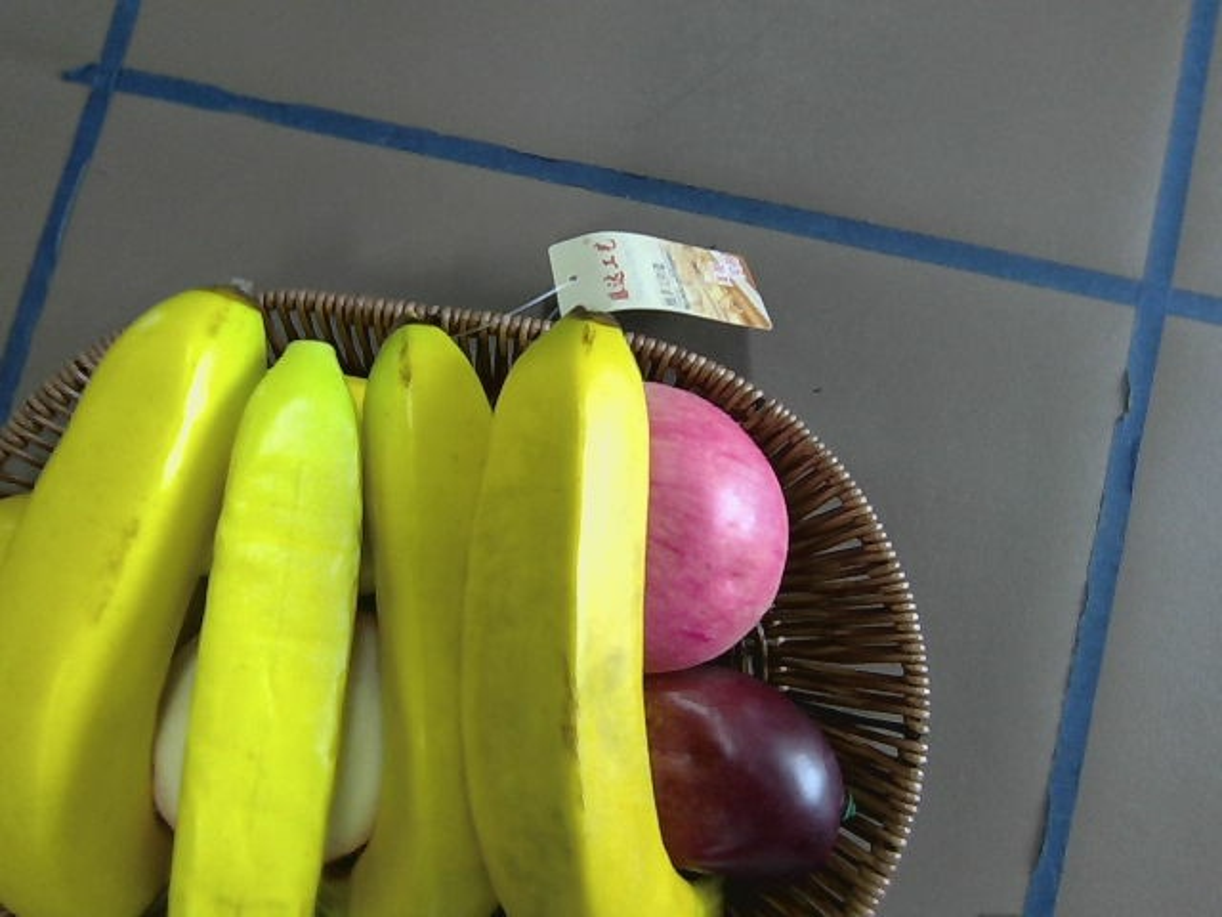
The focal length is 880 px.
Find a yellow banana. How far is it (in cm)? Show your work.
Position in the image: (281, 587)
Edge pixels: (203, 623), (350, 642)
Size in the image = √((350 − 203)² + (642 − 623)²) = 148 px
True size ≈ 3.3 cm
Depth = focal length × true size ÷ size in the image = 880 × 3.3 ÷ 148 = 19.6 cm
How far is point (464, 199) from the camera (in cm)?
33.0
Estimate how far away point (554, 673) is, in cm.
19.4
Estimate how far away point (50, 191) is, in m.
0.335
